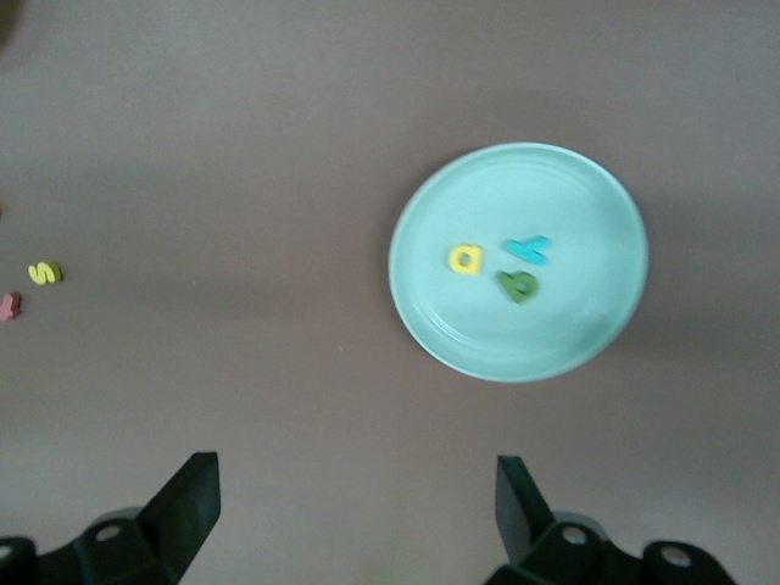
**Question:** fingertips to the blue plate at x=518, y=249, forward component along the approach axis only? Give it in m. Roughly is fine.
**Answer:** approximately 0.23 m

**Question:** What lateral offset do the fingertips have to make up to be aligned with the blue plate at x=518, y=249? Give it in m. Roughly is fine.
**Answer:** 0.11 m right

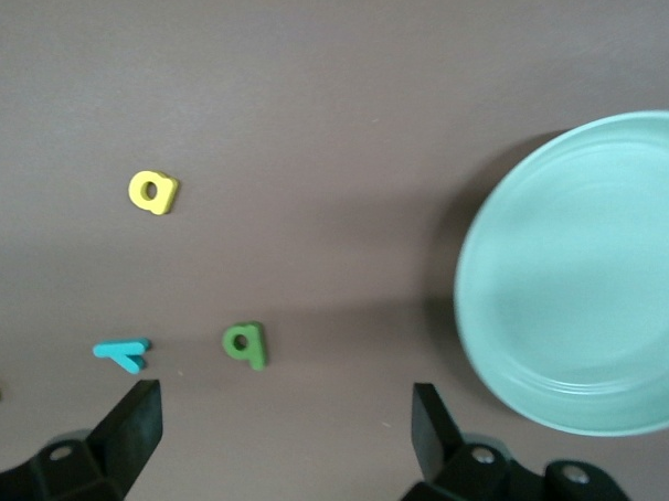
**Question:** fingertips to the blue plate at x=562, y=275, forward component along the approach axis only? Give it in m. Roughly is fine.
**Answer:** approximately 0.11 m

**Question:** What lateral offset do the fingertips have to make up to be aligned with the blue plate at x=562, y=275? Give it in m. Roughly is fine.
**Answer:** 0.17 m right

